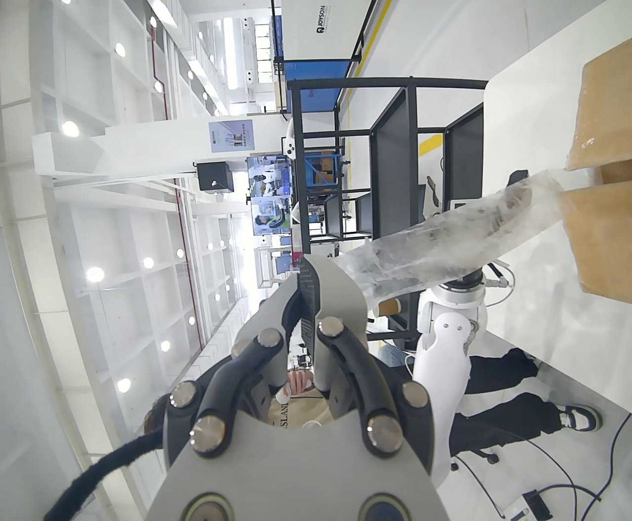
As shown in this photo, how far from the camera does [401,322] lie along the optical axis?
0.851m

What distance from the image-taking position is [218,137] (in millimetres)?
3228

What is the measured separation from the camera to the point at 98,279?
109.59 inches

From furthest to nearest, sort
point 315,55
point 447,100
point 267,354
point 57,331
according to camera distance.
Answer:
1. point 315,55
2. point 57,331
3. point 447,100
4. point 267,354

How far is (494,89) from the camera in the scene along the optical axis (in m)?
0.493

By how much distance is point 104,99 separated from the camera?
2.815m

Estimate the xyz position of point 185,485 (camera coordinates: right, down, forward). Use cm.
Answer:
(-2.8, 4.8, 4.9)

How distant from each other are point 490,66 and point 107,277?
13.657 ft

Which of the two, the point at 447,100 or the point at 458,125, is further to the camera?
the point at 447,100

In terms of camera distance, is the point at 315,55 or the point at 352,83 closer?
the point at 352,83

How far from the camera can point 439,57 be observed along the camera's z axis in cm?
155.4

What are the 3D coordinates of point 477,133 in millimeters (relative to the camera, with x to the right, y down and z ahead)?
(627, -487, 860)

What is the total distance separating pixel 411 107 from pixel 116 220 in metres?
3.839

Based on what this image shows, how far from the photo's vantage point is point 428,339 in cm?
40.1

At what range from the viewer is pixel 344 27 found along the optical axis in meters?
2.492

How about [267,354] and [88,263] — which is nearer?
[267,354]

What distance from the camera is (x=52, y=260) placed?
2162 millimetres

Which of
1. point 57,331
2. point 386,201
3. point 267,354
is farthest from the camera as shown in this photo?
point 57,331

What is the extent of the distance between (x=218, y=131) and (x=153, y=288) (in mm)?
2592

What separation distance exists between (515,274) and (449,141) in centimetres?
80.5

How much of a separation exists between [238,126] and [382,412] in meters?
3.886

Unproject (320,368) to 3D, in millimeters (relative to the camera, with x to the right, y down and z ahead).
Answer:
(3, 39, 88)

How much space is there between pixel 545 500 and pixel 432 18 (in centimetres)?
284.4
